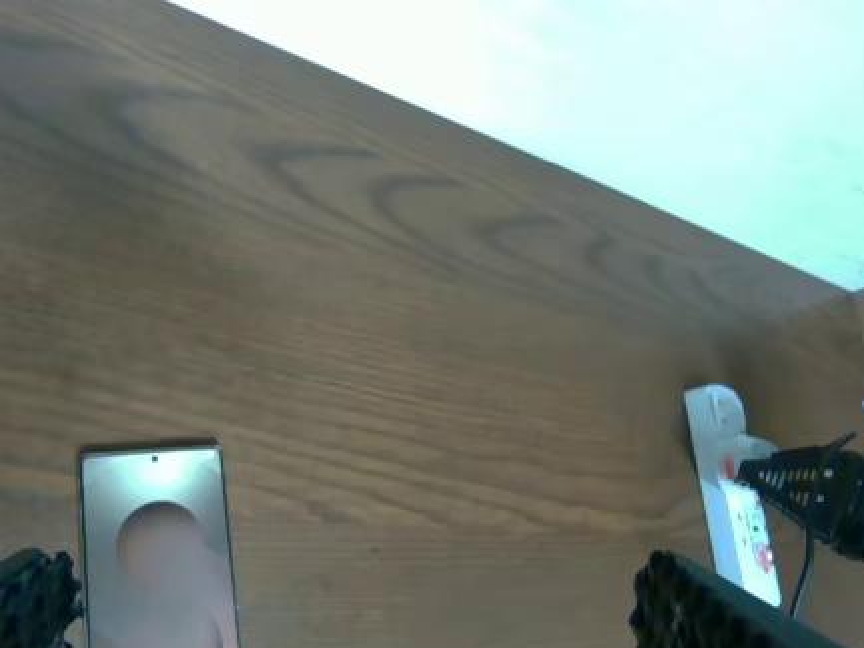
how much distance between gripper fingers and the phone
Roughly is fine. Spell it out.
eleven inches

